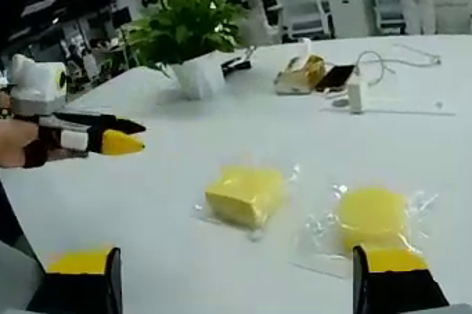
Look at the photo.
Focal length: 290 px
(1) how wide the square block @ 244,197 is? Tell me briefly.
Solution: About 4.0 inches.
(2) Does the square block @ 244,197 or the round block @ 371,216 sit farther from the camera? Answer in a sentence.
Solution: The square block lies farther out.
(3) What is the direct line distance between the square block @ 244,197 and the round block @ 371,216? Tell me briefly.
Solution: 6.2 inches or so.
